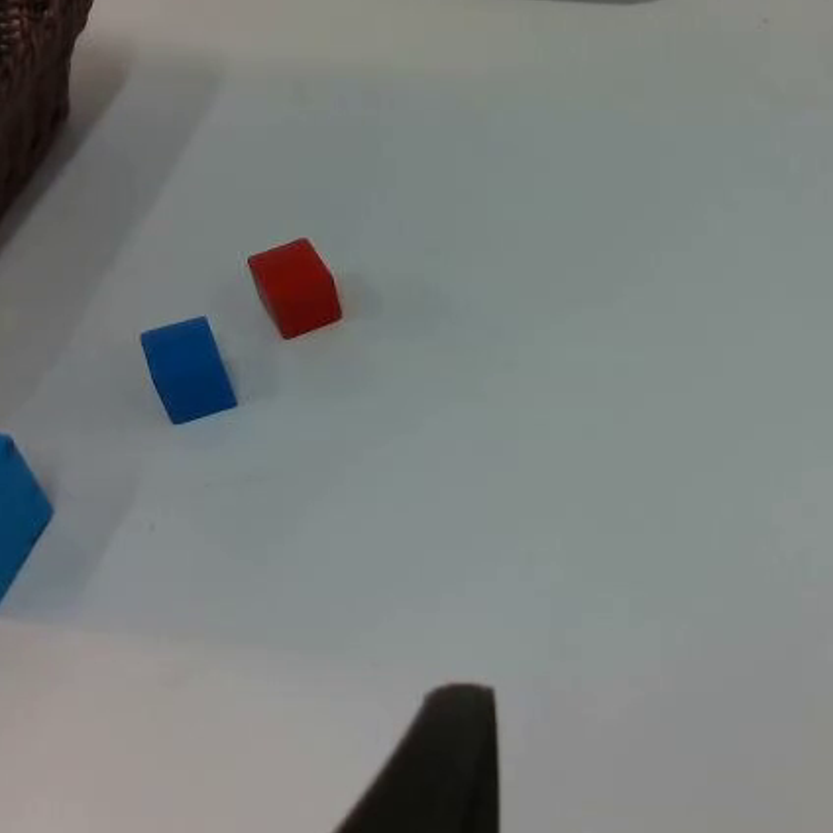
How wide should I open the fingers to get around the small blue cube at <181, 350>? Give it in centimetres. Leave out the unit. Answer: 2.8
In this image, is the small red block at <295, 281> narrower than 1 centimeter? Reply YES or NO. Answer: NO
